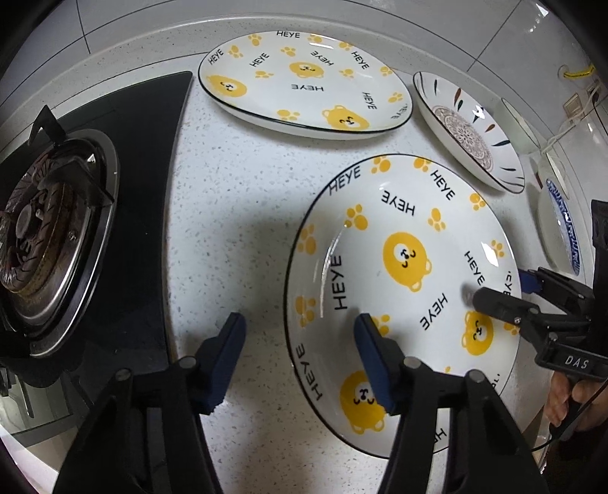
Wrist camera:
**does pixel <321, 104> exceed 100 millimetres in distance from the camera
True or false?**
true

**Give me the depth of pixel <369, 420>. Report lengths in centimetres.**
about 10.9 centimetres

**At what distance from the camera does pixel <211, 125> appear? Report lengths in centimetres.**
about 16.2 centimetres

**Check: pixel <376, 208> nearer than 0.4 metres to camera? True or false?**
true

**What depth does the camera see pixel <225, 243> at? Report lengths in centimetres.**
about 14.1 centimetres

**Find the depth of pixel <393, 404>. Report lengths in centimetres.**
about 7.0 centimetres

